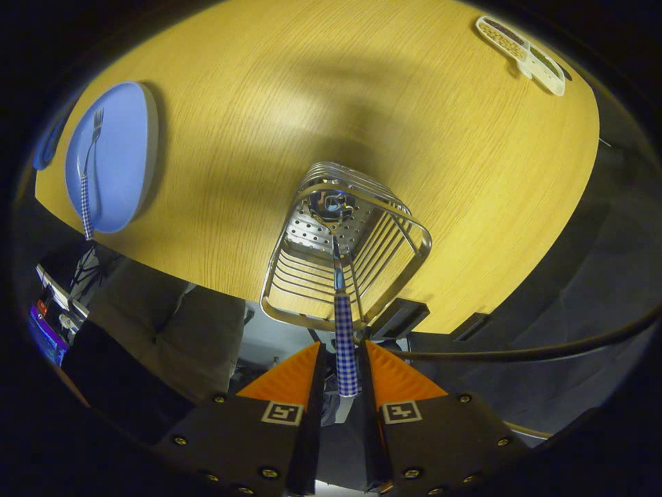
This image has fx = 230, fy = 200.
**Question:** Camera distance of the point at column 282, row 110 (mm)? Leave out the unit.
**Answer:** 158

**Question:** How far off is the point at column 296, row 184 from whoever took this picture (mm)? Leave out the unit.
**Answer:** 206

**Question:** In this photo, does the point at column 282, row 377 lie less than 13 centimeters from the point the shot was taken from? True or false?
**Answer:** True.

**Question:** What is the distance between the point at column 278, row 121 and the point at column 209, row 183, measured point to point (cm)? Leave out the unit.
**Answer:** 9.9

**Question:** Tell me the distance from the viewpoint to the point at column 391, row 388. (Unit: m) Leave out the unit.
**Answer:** 0.079

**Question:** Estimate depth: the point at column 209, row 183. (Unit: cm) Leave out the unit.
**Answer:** 20.0

